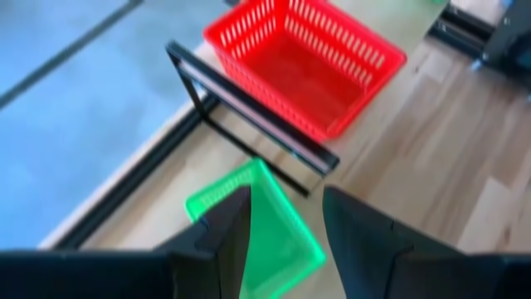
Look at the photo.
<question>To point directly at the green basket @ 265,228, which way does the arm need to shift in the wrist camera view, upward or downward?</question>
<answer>down</answer>
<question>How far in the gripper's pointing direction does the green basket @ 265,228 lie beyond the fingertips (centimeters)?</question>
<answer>roughly 21.9 centimetres</answer>
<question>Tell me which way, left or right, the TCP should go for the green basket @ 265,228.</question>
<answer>left</answer>
